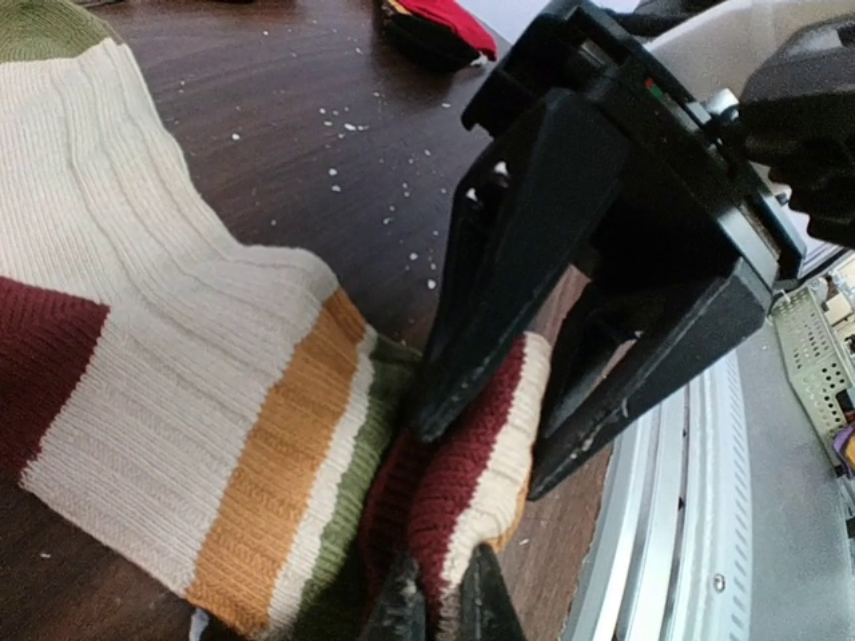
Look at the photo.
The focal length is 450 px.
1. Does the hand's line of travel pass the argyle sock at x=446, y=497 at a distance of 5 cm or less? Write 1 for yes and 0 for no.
1
